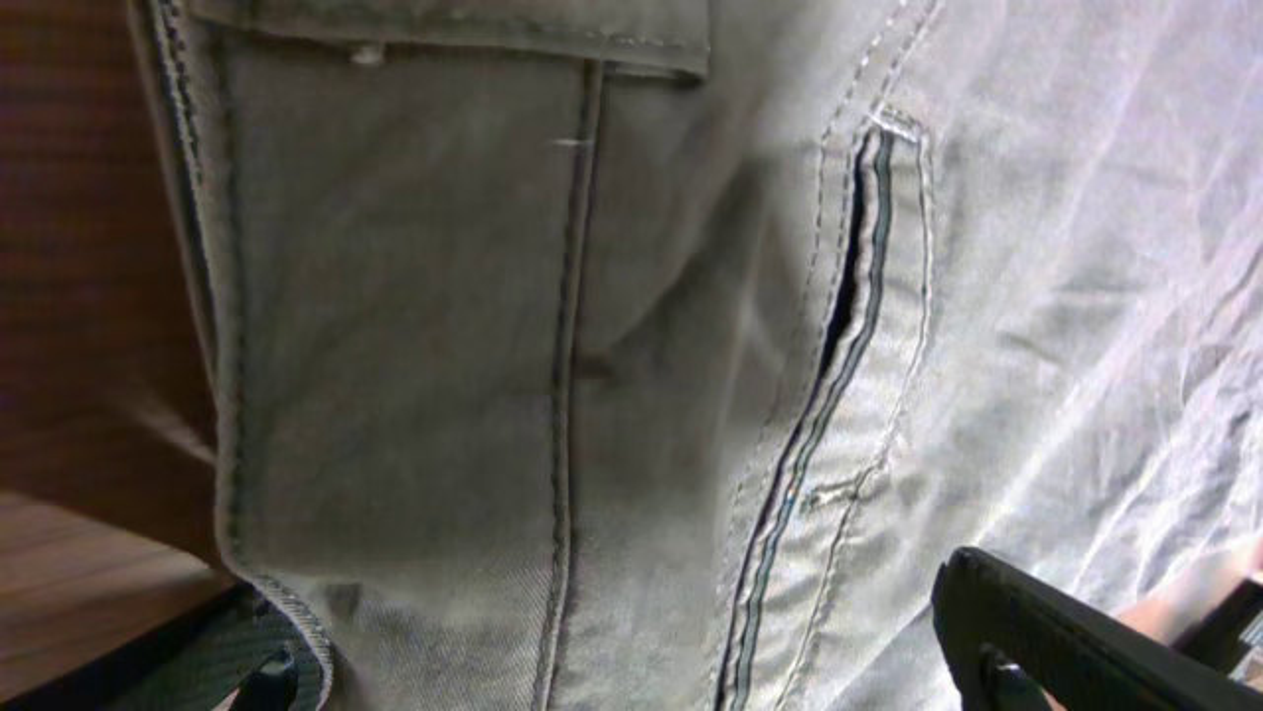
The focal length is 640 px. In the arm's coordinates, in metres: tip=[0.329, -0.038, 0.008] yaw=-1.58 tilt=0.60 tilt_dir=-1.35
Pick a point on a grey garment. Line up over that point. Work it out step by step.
Grey garment: at (764, 318)
Spot straight below the gripper: (591, 545)
Offset right in the image ~ 0.032 m
Offset up in the image ~ 0.034 m
Image right, in the arm's axes = (cos(yaw), sin(yaw)) = (cos(-1.58), sin(-1.58)) = (-0.009, -1.000)
Image up, in the arm's axes = (-sin(yaw), cos(yaw)) = (1.000, -0.009)
Move = offset right * image right + offset up * image up = 0.032 * (-0.009, -1.000) + 0.034 * (1.000, -0.009) = (0.034, -0.032) m
New position = tip + move = (0.329, -0.038) + (0.034, -0.032) = (0.363, -0.070) m
Distance to move = sqrt(0.034**2 + (-0.032)**2) = 0.047 m
Lined up before the move (within 0.02 m)? 0.047 >= 0.02, so no
